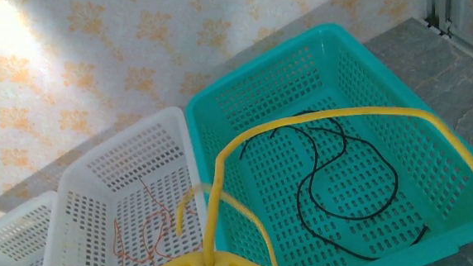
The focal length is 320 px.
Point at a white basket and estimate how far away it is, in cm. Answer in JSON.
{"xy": [102, 190], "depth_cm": 61.6}
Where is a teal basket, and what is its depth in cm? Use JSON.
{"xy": [322, 70], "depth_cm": 51.6}
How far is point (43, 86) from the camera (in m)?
0.510
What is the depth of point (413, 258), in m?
0.266
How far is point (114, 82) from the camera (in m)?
0.531
